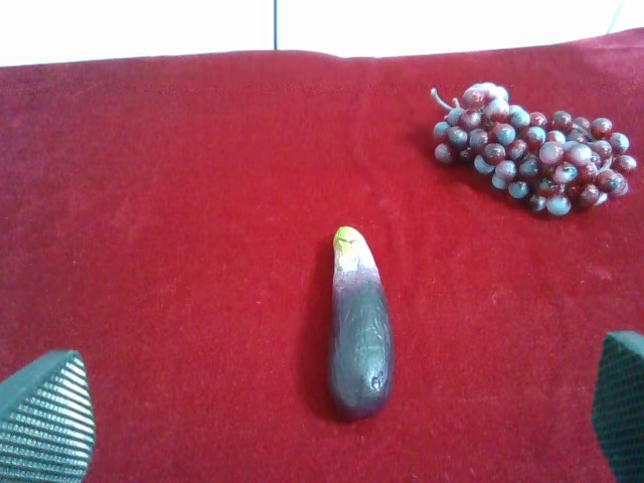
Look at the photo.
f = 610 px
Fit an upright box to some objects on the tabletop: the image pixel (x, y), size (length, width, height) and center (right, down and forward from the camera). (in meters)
1. purple eggplant: [361, 359], [0.145, 0.039, 0.040], [0.026, 0.052, 0.426] m

